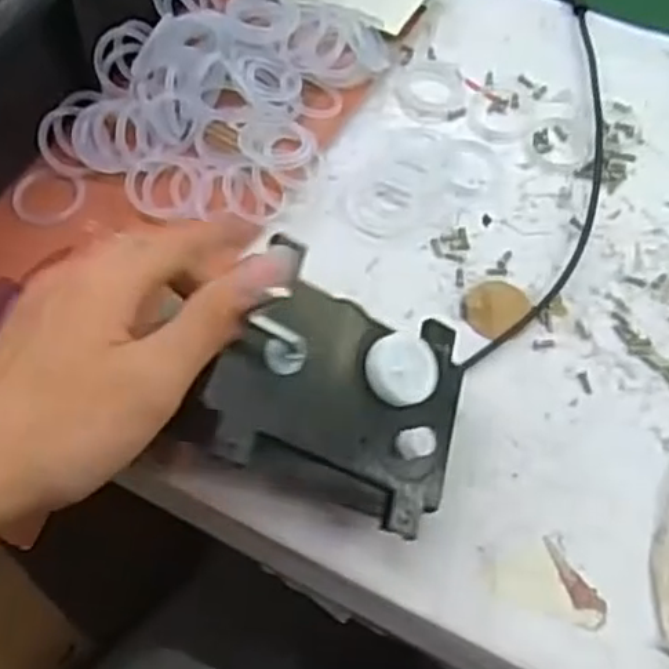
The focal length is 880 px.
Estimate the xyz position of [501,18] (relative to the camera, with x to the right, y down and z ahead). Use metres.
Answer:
(0.091, -0.174, 0.491)

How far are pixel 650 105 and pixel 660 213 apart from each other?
6.6cm

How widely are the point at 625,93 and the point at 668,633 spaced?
0.268m

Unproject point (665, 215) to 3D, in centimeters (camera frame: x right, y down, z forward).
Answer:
(15.6, -5.6, 43.1)

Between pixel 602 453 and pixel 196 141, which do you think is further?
pixel 196 141

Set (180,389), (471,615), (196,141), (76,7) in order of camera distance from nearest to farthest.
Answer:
(180,389), (471,615), (76,7), (196,141)

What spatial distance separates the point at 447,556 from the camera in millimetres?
346

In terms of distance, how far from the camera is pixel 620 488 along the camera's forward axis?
36.0 centimetres

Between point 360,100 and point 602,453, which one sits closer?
point 602,453

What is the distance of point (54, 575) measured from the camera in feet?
1.797

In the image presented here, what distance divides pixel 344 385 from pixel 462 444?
2.90 inches

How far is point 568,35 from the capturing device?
484mm

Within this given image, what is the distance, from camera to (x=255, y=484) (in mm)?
350

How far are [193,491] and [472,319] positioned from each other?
0.468 feet

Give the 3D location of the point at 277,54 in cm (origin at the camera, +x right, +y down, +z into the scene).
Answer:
(-2.9, -14.1, 44.1)

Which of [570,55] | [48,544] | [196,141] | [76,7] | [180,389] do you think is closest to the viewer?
[180,389]

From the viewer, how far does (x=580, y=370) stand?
385 mm

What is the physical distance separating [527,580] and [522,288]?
0.421 feet

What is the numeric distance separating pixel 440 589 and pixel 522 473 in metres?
0.057

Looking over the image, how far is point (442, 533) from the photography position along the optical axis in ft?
1.147

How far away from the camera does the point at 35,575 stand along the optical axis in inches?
21.30

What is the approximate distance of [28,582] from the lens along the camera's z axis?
0.537 m
